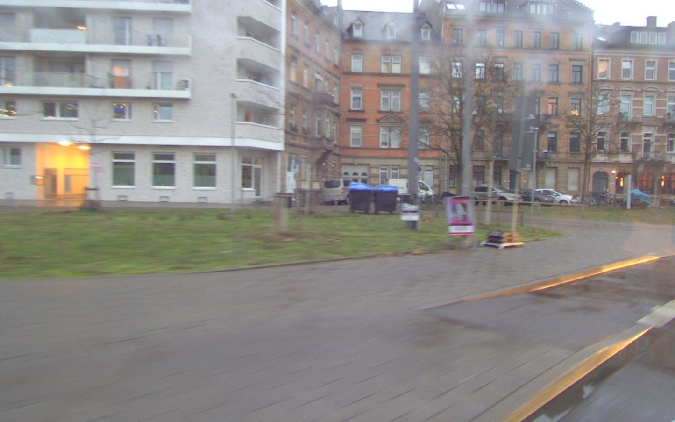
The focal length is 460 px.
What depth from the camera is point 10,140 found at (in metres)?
29.9

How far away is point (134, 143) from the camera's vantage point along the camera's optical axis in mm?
30468

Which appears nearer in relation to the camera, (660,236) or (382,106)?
(660,236)

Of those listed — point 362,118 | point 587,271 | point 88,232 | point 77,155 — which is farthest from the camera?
point 362,118

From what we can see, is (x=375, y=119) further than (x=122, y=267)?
Yes

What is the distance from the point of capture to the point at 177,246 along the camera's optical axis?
9447mm

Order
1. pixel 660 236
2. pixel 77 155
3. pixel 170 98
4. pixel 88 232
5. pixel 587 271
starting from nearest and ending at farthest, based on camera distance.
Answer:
pixel 587 271 → pixel 88 232 → pixel 660 236 → pixel 170 98 → pixel 77 155

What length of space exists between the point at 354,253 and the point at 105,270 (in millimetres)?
4485

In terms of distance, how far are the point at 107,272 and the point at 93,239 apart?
14.5 ft

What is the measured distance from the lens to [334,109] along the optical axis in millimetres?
41282

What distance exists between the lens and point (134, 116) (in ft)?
98.8

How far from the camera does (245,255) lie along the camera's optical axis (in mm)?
8425

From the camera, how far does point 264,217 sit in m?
18.5

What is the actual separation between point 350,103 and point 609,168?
92.1 feet

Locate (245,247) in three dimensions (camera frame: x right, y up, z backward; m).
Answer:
(-1.89, -0.72, -9.42)

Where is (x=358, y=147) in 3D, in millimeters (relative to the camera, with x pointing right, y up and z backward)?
(2126, 6188, -47001)

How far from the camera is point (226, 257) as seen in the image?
26.9 feet

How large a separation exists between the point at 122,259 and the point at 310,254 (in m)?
3.31

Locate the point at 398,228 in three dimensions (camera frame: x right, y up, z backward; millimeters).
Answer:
(2006, -542, -15511)

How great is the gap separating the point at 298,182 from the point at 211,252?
2914 cm

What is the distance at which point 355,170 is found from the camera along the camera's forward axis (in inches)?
1866

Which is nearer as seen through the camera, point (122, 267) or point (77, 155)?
point (122, 267)

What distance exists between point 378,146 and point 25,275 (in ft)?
139
